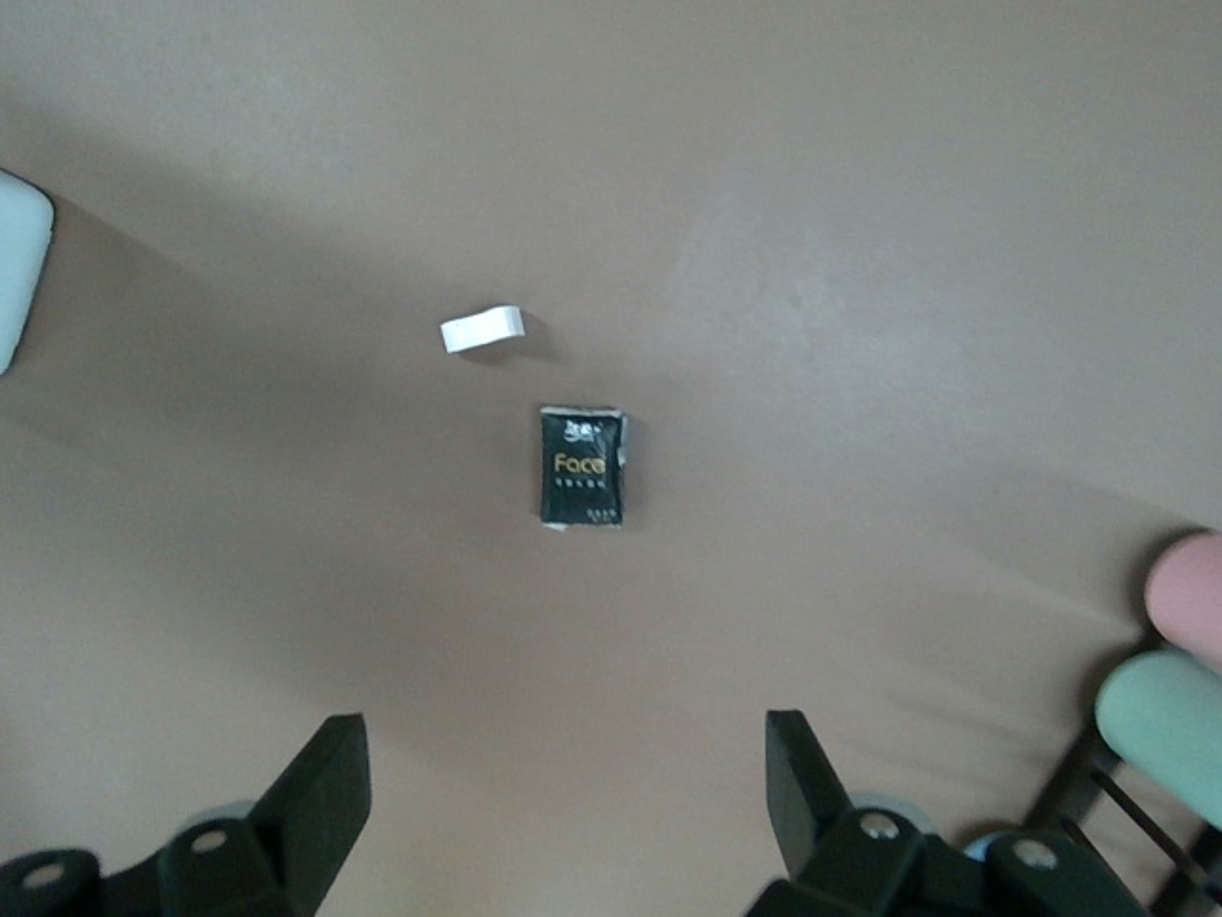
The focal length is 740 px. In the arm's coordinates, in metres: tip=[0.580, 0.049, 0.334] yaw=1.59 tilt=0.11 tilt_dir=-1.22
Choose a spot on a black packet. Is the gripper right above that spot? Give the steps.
Black packet: pixel (583, 438)
Where the gripper would land: (646, 475)
Error right in the picture: about -0.037 m
Error up in the picture: about 0.029 m
Picture right, in the arm's axes = (cos(yaw), sin(yaw)) = (cos(1.59), sin(1.59)) = (-0.019, 1.000)
Picture up, in the arm's axes = (-sin(yaw), cos(yaw)) = (-1.000, -0.019)
Move = error right * picture right + error up * picture up = -0.037 * (-0.019, 1.000) + 0.029 * (-1.000, -0.019) = (-0.028, -0.038) m
Goal = tip + move = (0.580, 0.049) + (-0.028, -0.038) = (0.552, 0.011) m
Length of the move = sqrt((-0.028)^2 + (-0.038)^2) = 0.047 m
Lined up (within 0.02 m)? 0.047 >= 0.02, so no
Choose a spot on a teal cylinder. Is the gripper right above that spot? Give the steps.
Teal cylinder: pixel (1159, 702)
Where the gripper would land: (646, 475)
Error right in the picture: about 0.306 m
Error up in the picture: about -0.127 m
Picture right, in the arm's axes = (cos(yaw), sin(yaw)) = (cos(1.59), sin(1.59)) = (-0.019, 1.000)
Picture up, in the arm's axes = (-sin(yaw), cos(yaw)) = (-1.000, -0.019)
Move = error right * picture right + error up * picture up = 0.306 * (-0.019, 1.000) + (-0.127) * (-1.000, -0.019) = (0.121, 0.308) m
Goal = tip + move = (0.580, 0.049) + (0.121, 0.308) = (0.701, 0.357) m
Length of the move = sqrt(0.121^2 + 0.308^2) = 0.331 m
Lined up (within 0.02 m)? 0.331 >= 0.02, so no
